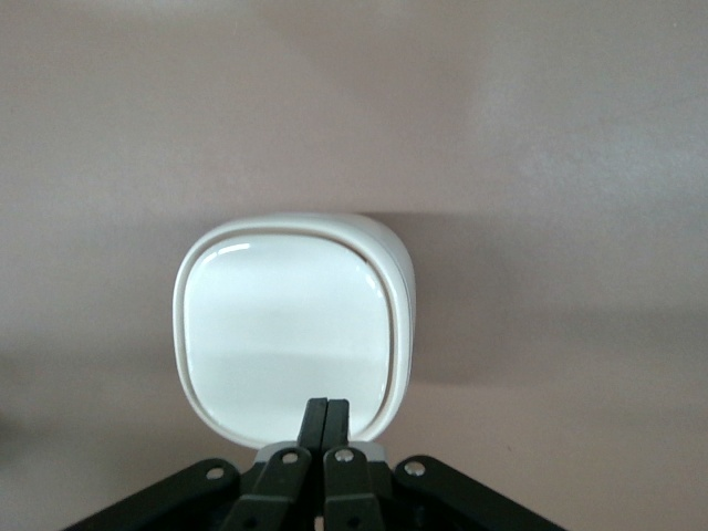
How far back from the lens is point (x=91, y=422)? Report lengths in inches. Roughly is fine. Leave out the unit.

17

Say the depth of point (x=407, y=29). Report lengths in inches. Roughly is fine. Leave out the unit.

12

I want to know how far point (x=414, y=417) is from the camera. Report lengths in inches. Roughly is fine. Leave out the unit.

14

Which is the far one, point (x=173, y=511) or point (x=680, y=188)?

point (x=680, y=188)

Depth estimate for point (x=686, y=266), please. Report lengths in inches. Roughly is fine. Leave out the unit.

12

